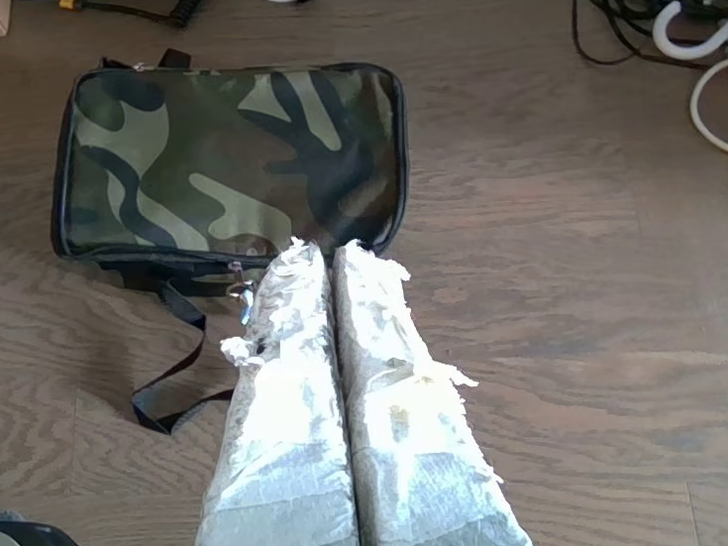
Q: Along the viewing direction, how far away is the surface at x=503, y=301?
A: 0.709 meters
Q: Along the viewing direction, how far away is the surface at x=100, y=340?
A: 0.676 meters
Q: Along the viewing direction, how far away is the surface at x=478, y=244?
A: 0.731 meters
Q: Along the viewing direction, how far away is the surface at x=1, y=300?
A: 0.685 meters
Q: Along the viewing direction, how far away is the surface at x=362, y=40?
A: 0.819 meters
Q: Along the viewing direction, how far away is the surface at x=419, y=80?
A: 0.799 meters
